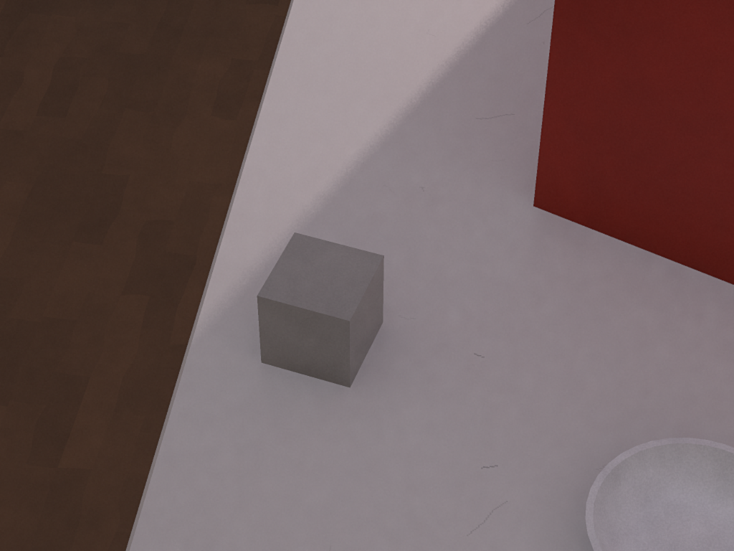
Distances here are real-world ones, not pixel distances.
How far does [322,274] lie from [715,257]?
18.8cm

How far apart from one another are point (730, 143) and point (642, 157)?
46mm

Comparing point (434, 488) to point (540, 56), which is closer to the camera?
point (434, 488)

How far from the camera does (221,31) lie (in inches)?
88.21

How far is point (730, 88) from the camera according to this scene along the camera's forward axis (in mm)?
676

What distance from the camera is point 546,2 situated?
905 mm

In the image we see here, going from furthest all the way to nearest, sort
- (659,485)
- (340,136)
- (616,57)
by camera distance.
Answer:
(340,136) → (616,57) → (659,485)

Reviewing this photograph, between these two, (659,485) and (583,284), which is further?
(583,284)

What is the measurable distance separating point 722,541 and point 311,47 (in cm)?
37.4

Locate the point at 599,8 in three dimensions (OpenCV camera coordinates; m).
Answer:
(0.100, -0.115, 0.687)

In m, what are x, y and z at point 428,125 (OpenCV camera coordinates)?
(0.032, -0.077, 0.826)

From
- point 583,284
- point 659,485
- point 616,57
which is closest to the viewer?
point 659,485

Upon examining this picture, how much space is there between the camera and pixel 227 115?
210.8 cm

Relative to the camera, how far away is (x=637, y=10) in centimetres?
67.7

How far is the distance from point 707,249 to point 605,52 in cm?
10.8

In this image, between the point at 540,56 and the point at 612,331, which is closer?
the point at 612,331

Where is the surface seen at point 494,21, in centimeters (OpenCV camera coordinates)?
(7.2, -14.2, 89.2)

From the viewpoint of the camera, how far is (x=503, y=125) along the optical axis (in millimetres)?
827

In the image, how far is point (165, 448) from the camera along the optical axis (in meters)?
0.674

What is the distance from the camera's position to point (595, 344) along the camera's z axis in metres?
0.717

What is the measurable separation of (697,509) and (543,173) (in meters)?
0.193

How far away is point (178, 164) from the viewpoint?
6.684 feet

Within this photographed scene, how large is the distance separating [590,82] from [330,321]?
0.162 metres
